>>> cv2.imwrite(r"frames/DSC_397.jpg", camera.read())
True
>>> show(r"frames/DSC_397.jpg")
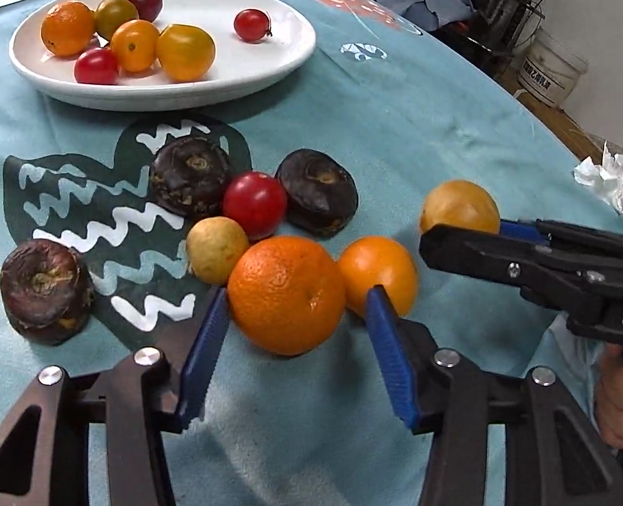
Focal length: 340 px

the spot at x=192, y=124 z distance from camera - 0.183 m.
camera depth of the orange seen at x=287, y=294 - 0.111 m.
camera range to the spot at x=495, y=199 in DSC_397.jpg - 0.225 m.
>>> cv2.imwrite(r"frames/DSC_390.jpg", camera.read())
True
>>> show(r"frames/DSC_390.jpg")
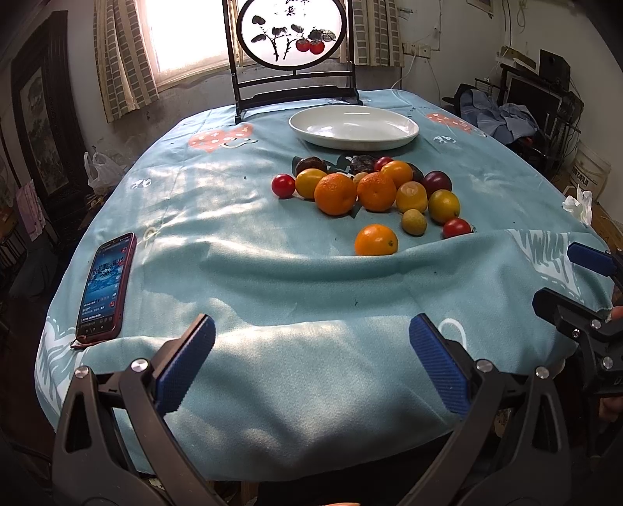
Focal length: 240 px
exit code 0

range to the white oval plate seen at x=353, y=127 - 0.460 m.
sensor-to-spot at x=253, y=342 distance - 0.147 m.
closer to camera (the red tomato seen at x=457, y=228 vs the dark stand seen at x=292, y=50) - The red tomato.
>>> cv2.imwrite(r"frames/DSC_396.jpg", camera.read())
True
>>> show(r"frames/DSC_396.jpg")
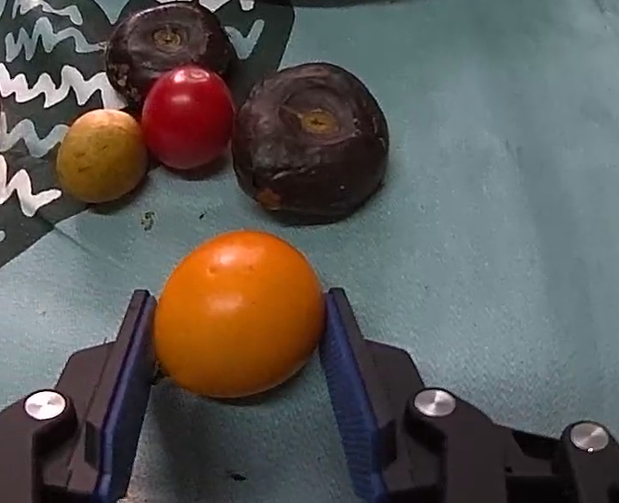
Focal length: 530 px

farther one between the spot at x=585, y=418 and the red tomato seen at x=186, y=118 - The red tomato seen at x=186, y=118.
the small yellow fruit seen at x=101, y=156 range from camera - 0.137 m.
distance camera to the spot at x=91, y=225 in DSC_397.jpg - 0.136 m.
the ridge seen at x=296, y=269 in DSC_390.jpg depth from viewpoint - 0.200 m.
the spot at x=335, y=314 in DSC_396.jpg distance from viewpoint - 0.111 m.
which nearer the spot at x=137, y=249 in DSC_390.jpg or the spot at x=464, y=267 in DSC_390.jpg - The spot at x=464, y=267 in DSC_390.jpg.
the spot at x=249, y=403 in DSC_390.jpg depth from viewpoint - 0.121 m.
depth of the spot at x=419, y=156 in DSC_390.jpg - 0.366 m.
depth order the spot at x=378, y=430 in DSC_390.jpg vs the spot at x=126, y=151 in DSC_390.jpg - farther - The spot at x=126, y=151 in DSC_390.jpg.
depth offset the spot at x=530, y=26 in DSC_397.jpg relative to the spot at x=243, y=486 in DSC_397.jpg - 0.838 m.
